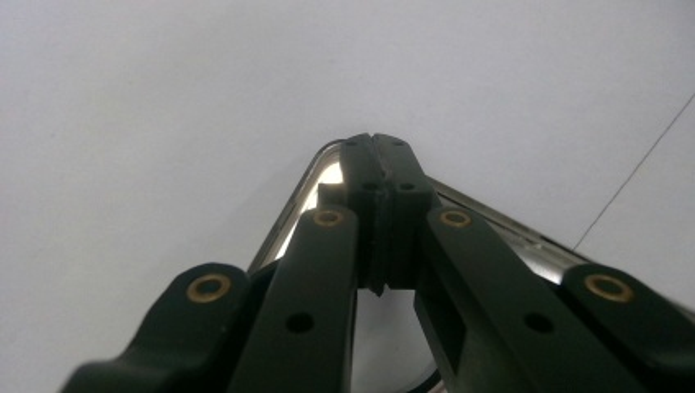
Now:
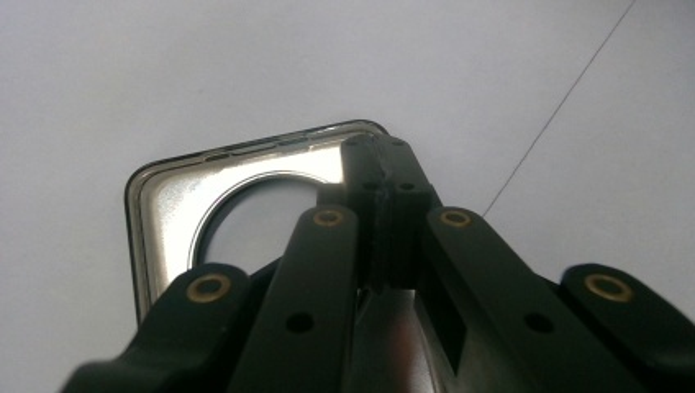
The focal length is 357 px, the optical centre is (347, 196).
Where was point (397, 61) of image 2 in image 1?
[520, 49]
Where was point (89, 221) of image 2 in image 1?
[215, 174]
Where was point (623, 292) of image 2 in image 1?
on the gripper
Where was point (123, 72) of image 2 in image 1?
[252, 35]
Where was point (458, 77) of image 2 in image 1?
[579, 71]
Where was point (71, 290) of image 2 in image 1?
[196, 239]
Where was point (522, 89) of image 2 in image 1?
[643, 87]
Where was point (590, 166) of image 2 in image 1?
out of view
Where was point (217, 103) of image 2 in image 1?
[343, 73]
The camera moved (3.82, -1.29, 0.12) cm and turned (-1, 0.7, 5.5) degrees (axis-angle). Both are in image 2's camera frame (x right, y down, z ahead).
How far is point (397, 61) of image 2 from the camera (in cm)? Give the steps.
Match in image 1: (520, 49)
Lens distortion: small
Without the rotation = (520, 49) rotated by (1, -0.7, -5.5) degrees = (501, 27)
Shift in x = 501 − 397 = 104 px
Pixels from centre = 501 − 347 = 154 px
Depth = (focal length × move right − pixels from centre × move ahead) / shift = (357 × 3.82 − 154 × 0.12) / 104 = (1363.74 − 18.48) / 104 = 1345.26 / 104 = 12.9 cm
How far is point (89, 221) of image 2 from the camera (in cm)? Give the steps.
Match in image 1: (215, 174)
Lens distortion: small
Without the rotation = (215, 174) rotated by (1, -0.7, -5.5) degrees = (208, 181)
Shift in x = 208 − 89 = 119 px
Pixels from centre = 208 − 347 = -139 px
Depth = (focal length × move right − pixels from centre × move ahead) / shift = (357 × 3.82 − (-139) × 0.12) / 119 = (1363.74 − (-16.68)) / 119 = 1380.42 / 119 = 11.6 cm
